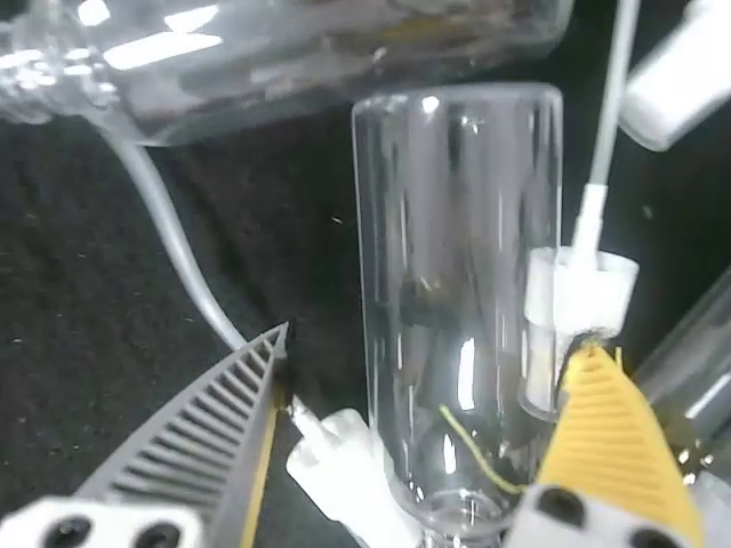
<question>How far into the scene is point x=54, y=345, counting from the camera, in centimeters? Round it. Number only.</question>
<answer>17</answer>
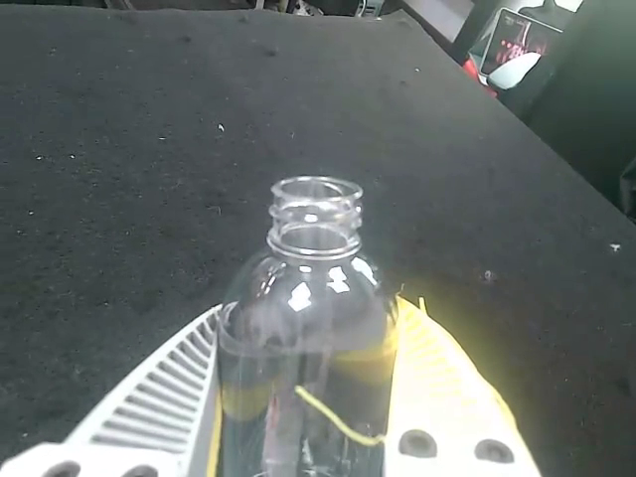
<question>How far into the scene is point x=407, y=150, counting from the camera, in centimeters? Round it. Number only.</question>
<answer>42</answer>
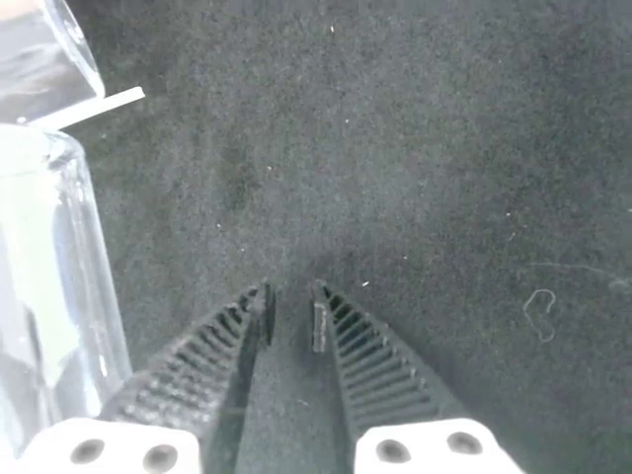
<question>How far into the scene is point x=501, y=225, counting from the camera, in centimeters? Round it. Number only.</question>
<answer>16</answer>
